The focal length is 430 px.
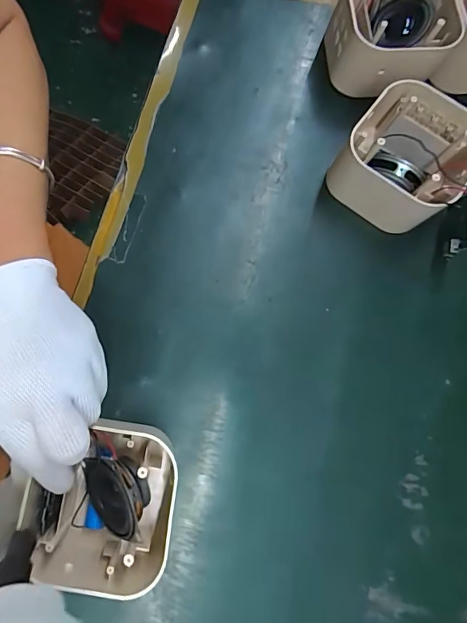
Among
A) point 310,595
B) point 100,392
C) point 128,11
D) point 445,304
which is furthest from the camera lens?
point 128,11

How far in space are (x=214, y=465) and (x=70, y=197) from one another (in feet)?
2.637

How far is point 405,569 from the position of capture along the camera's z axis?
1.086 ft

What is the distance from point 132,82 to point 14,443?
111.8cm

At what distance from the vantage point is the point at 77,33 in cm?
108.0

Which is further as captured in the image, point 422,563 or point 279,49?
point 279,49

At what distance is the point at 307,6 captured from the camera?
0.396m

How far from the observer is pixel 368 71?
14.34 inches

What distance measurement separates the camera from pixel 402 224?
359 millimetres

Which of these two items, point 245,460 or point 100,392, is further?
point 245,460

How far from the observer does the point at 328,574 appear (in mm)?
323

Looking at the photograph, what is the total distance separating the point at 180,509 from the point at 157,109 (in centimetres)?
32.5

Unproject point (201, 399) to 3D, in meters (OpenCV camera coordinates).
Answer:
(-0.026, 0.063, 0.326)

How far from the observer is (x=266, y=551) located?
321mm

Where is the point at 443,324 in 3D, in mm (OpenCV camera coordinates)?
(160, 6, 362)

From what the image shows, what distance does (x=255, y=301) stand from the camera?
34.8 cm

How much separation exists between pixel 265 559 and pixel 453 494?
0.466ft

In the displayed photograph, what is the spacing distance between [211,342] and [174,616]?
184 millimetres

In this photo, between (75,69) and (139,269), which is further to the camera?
(75,69)

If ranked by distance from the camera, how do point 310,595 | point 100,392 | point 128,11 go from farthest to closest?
point 128,11, point 310,595, point 100,392

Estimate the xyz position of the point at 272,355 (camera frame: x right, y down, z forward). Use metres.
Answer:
(0.027, 0.031, 0.348)

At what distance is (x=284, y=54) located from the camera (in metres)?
0.383

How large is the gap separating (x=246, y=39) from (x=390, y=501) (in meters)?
0.411
